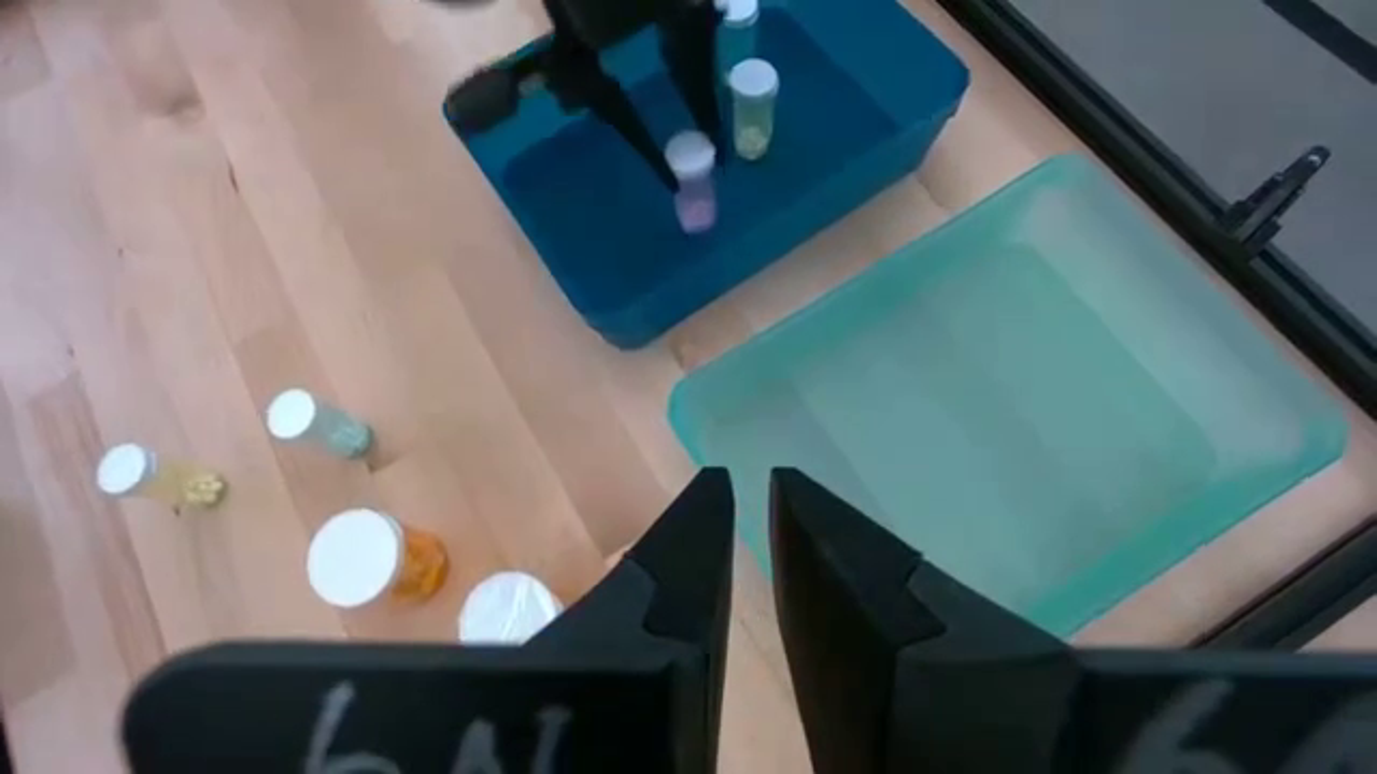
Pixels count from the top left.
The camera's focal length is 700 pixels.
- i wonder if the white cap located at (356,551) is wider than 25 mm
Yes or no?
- Yes.
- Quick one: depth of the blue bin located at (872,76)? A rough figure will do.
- Roughly 449 mm from the viewpoint.
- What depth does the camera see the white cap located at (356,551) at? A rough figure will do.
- I'd estimate 317 mm.
